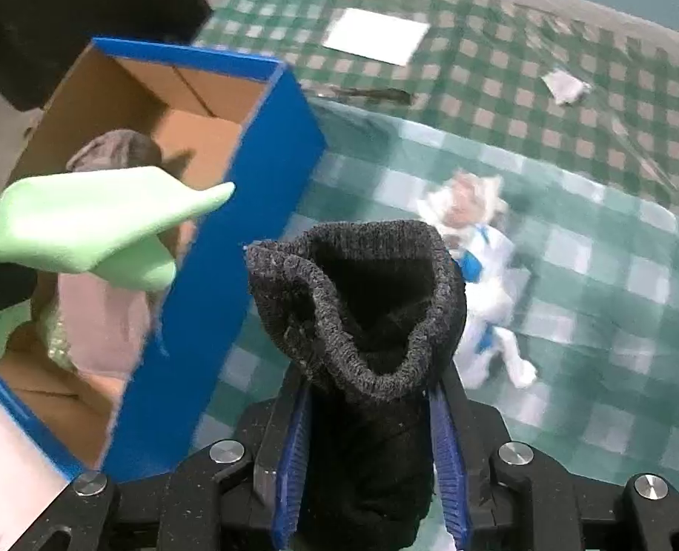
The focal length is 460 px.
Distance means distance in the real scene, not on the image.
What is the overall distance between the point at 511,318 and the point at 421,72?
0.605 m

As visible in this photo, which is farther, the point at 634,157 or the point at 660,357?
the point at 634,157

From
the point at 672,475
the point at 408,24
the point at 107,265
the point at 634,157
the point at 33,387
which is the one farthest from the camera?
the point at 408,24

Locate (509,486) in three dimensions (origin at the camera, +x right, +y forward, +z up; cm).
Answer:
(2.9, 7.0, -3.7)

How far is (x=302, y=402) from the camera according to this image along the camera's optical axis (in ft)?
0.315

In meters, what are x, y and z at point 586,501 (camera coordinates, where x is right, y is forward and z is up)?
(0.043, 0.065, -0.041)

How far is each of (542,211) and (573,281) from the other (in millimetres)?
59

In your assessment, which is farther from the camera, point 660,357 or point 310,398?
point 660,357

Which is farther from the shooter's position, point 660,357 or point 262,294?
point 660,357

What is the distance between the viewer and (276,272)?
0.096 metres

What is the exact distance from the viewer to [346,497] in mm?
102

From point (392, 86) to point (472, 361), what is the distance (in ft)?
2.093

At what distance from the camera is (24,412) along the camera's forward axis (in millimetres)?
270

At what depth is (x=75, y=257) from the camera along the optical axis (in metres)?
0.160

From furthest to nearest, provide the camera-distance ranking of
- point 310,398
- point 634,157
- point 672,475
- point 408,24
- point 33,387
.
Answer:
point 408,24, point 634,157, point 33,387, point 672,475, point 310,398

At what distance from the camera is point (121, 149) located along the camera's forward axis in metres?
0.355

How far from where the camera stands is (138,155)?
36.5 cm

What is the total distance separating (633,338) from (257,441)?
30.2 cm

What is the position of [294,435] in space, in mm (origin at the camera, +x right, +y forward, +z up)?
(-9, 86, -31)

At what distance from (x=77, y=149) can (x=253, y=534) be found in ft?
1.404

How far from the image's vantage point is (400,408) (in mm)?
96

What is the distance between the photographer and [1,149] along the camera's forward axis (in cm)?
161.8

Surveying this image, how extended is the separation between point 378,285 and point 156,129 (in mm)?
409
